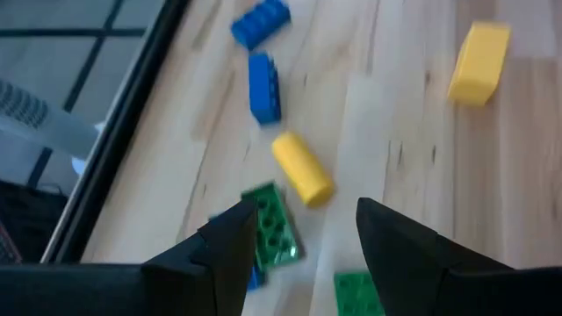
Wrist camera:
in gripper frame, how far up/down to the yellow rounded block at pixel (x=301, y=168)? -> down by 3.1 cm
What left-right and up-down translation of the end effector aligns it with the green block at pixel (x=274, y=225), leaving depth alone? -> left by 1.8 cm, then down by 7.3 cm
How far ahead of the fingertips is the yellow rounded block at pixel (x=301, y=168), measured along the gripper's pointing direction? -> 12.1 cm
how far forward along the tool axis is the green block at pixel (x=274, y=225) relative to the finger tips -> 10.2 cm
